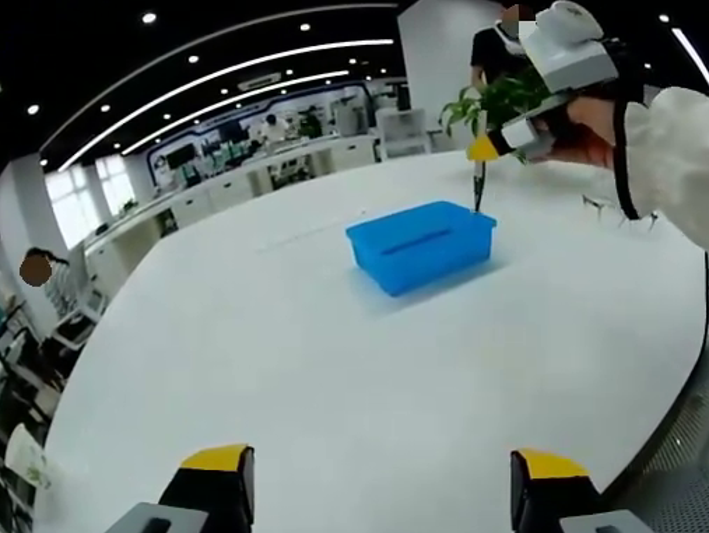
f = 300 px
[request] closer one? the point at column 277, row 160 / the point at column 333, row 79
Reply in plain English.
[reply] For the point at column 277, row 160 versus the point at column 333, row 79, closer to the camera is the point at column 277, row 160.
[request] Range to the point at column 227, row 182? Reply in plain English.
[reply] By my estimate, the point at column 227, row 182 is 2452 millimeters from the camera.
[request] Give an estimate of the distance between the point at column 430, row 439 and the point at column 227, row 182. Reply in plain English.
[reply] Taking depth into account, the point at column 430, row 439 and the point at column 227, row 182 are 2733 millimeters apart.
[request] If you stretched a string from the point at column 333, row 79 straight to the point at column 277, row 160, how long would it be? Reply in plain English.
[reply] From the point at column 333, row 79 to the point at column 277, row 160 it is 3217 millimeters.
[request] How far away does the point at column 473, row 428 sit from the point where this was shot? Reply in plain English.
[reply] The camera's distance to the point at column 473, row 428 comes out to 174 millimeters.
